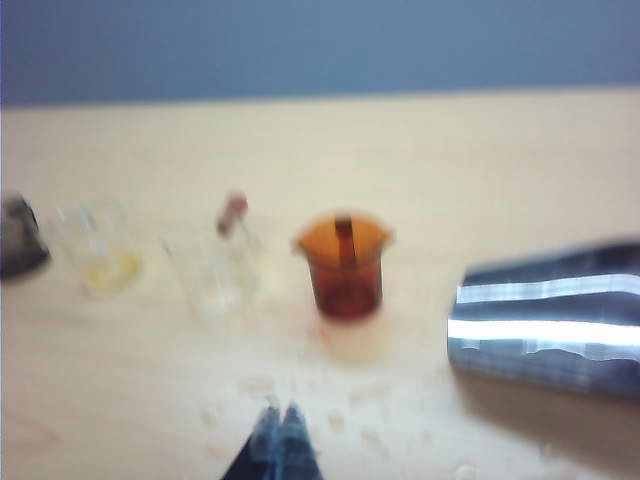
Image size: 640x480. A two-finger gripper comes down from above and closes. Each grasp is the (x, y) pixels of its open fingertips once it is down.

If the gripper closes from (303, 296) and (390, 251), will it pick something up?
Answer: Yes

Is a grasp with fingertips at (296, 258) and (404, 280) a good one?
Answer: Yes

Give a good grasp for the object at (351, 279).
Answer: [[285, 277], [405, 264]]

